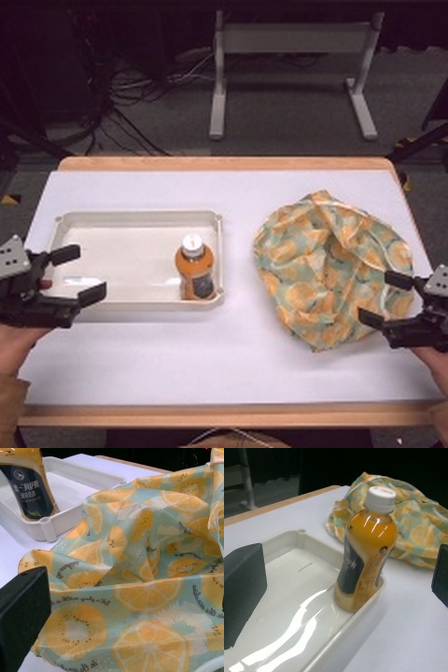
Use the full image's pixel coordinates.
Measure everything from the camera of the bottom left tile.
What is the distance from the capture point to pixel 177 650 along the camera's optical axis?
0.131 metres

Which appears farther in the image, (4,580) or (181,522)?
(4,580)

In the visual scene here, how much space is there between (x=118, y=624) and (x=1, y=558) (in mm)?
234

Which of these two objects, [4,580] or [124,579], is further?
[4,580]

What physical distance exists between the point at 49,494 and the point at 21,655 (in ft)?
0.918

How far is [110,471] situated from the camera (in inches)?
21.18

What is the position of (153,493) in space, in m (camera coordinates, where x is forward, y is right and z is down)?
(0.213, 0.044, -0.071)

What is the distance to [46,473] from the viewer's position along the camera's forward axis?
559 mm

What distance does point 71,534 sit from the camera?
236 mm

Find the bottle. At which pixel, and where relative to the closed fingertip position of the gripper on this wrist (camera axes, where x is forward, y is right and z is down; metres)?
(24, 480), offset (0.168, -0.132, -0.118)

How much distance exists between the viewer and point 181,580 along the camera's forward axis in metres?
0.156

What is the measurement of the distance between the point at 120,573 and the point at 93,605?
2.01 inches

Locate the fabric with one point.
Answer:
(145, 588)

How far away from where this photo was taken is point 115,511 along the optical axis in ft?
0.659

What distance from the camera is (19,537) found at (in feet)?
1.129

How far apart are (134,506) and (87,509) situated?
0.067 meters

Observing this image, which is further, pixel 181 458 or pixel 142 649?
pixel 181 458

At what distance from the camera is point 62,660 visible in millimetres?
139

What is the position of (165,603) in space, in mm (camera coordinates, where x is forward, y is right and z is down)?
(157, 42, 34)
